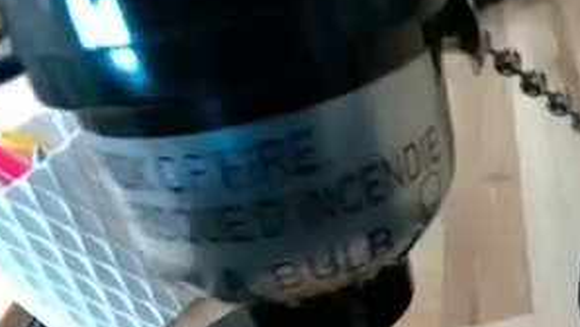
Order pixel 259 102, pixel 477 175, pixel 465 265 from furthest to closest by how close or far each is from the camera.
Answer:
pixel 477 175 → pixel 465 265 → pixel 259 102

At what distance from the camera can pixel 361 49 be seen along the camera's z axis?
61 mm

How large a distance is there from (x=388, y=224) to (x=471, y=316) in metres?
0.224

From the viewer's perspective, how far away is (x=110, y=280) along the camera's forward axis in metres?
0.370

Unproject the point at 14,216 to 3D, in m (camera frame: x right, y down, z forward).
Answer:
(-0.132, 0.026, 0.343)

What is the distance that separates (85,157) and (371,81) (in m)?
0.313

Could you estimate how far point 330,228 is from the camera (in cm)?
6.6

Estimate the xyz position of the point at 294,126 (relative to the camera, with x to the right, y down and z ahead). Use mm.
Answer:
(1, -4, 62)

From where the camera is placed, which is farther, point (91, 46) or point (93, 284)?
point (93, 284)

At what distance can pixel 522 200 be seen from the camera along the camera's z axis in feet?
1.015

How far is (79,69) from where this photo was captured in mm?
64

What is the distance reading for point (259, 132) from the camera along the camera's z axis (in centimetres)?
6.2

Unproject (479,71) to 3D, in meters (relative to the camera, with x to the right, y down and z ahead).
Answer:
(0.132, -0.065, 0.429)

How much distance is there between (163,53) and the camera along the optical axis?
0.198 feet

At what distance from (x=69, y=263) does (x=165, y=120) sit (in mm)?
320

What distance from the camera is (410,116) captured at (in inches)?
2.60

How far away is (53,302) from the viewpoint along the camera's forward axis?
14.80 inches

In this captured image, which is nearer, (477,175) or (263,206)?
(263,206)

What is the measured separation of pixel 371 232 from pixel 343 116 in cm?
1.3

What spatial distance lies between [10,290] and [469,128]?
0.277 metres

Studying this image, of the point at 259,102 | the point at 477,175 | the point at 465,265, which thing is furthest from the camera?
the point at 477,175

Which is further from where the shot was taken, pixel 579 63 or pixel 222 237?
pixel 579 63
